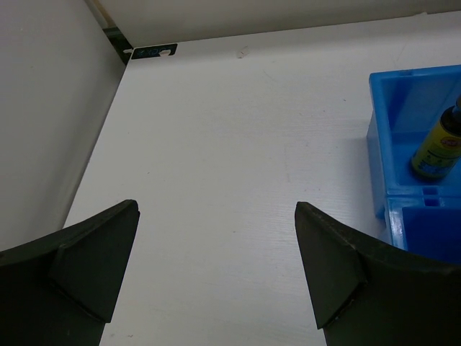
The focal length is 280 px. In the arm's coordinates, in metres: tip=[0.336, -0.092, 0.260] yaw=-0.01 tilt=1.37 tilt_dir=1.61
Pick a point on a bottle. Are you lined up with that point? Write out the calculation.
Bottle: at (437, 155)
Spot straight below the gripper: (264, 276)
Offset right in the picture ≈ 0.206 m
Offset up in the picture ≈ 0.112 m
Picture right, in the arm's axes = (cos(yaw), sin(yaw)) = (cos(-0.01), sin(-0.01)) = (1.000, -0.010)
Picture up, in the arm's axes = (-sin(yaw), cos(yaw)) = (0.010, 1.000)
Move = offset right × picture right + offset up × picture up = 0.206 × (1.000, -0.010) + 0.112 × (0.010, 1.000) = (0.207, 0.110) m
Target = tip + move = (0.336, -0.092) + (0.207, 0.110) = (0.543, 0.018) m
Length of the move = √(0.207² + 0.110²) = 0.234 m
Lined up (within 0.02 m)? 0.234 ≥ 0.02, so no
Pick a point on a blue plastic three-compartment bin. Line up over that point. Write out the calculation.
Blue plastic three-compartment bin: at (420, 210)
Spot straight below the gripper: (264, 276)
Offset right in the picture ≈ 0.156 m
Offset up in the picture ≈ 0.038 m
Picture right, in the arm's axes = (cos(yaw), sin(yaw)) = (cos(-0.01), sin(-0.01)) = (1.000, -0.010)
Picture up, in the arm's axes = (-sin(yaw), cos(yaw)) = (0.010, 1.000)
Move = offset right × picture right + offset up × picture up = 0.156 × (1.000, -0.010) + 0.038 × (0.010, 1.000) = (0.156, 0.036) m
Target = tip + move = (0.336, -0.092) + (0.156, 0.036) = (0.492, -0.056) m
Length of the move = √(0.156² + 0.036²) = 0.160 m
Lined up before moving (within 0.02 m)? 0.160 ≥ 0.02, so no
